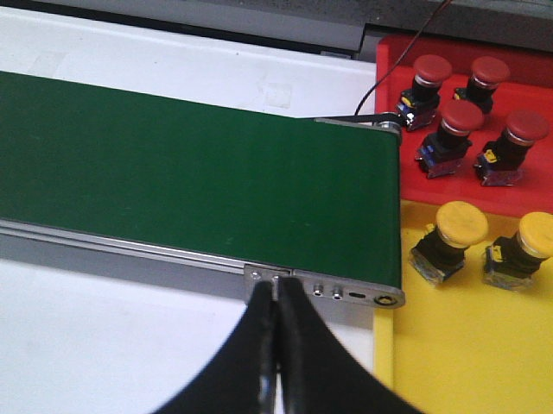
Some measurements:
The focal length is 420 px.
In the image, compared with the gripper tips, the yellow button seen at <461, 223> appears higher.
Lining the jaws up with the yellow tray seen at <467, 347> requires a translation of 15.0 cm right and 15.6 cm down.
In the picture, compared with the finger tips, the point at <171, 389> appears lower.
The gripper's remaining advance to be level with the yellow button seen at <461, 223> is 18.7 cm.
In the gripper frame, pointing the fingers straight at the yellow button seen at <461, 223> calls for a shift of 13.7 cm right and 5.7 cm down.
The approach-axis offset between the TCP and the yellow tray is 17.1 cm.
